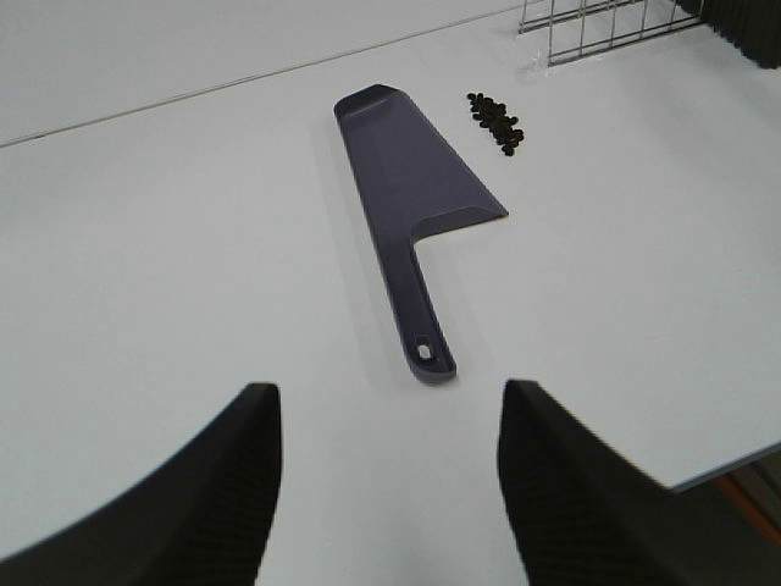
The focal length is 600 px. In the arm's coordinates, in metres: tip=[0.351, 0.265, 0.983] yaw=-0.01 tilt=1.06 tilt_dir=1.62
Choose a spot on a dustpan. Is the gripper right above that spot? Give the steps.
Dustpan: at (410, 202)
Going straight down, the gripper lands: below the image
Offset right in the image: about 0.000 m
Offset up in the image: about 0.326 m
Image right, in the arm's axes = (cos(yaw), sin(yaw)) = (cos(-0.01), sin(-0.01)) = (1.000, -0.010)
Image up, in the arm's axes = (-sin(yaw), cos(yaw)) = (0.010, 1.000)
Move = offset right * image right + offset up * image up = 0.000 * (1.000, -0.010) + 0.326 * (0.010, 1.000) = (0.003, 0.326) m
Target = tip + move = (0.351, 0.265) + (0.003, 0.326) = (0.354, 0.591) m
Distance to move = sqrt(0.003^2 + 0.326^2) = 0.326 m
Lined up (within 0.02 m)? 0.326 >= 0.02, so no
